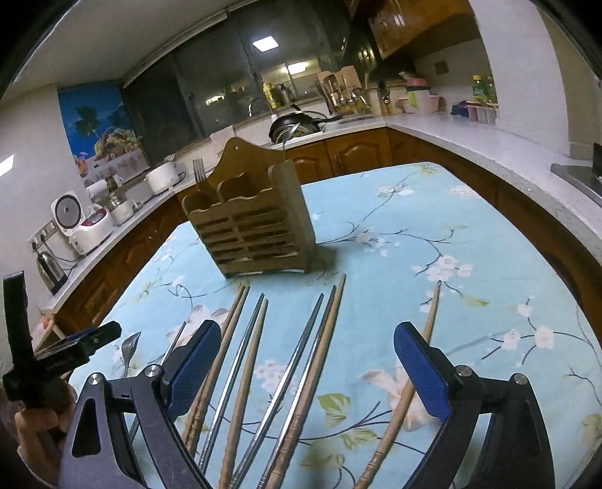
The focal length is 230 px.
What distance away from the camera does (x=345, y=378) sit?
0.545 feet

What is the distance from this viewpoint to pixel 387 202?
0.376m

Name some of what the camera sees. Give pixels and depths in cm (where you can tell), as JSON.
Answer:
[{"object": "wooden utensil holder", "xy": [256, 222], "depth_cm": 26.4}, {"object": "kettle", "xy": [51, 269]}, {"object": "fork", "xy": [199, 175], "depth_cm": 29.9}]

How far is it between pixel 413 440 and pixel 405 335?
0.295 ft

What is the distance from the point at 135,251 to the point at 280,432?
1.276 m

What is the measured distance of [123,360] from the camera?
0.243 m

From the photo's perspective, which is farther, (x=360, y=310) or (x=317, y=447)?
(x=360, y=310)

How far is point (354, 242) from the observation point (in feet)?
1.026

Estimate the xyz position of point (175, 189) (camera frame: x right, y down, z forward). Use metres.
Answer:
(-0.909, -0.488, 1.395)

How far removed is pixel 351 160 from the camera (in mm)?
1182

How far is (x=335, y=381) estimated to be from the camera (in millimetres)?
166

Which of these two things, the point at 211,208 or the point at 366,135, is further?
the point at 366,135

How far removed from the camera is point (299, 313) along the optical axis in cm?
24.0

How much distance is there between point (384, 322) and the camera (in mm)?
197

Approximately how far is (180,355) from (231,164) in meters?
0.277

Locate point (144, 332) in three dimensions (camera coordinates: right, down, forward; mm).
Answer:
(-254, 116, 287)

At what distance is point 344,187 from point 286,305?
322mm

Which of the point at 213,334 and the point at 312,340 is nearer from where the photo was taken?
the point at 213,334
